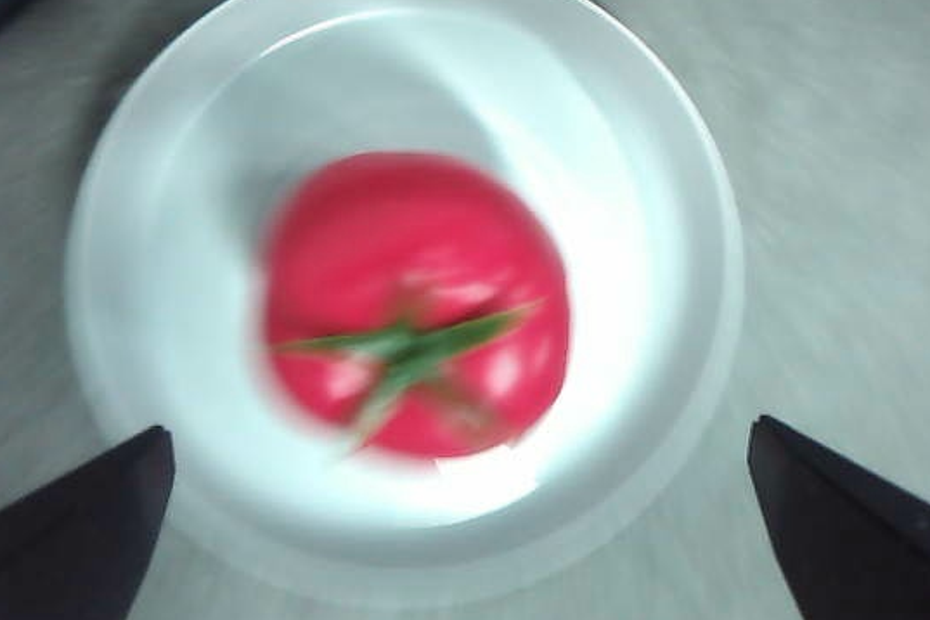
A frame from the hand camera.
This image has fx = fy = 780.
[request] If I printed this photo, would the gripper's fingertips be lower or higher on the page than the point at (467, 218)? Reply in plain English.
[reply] The gripper's fingertips are lower in the photo.
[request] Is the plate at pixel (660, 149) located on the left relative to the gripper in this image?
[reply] no
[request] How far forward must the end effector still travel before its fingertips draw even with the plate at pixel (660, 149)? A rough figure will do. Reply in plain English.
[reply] The gripper's remaining advance to be level with the plate at pixel (660, 149) is 13 cm.
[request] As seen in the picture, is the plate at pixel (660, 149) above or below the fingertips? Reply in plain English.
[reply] The plate at pixel (660, 149) appears above the fingertips in the picture.
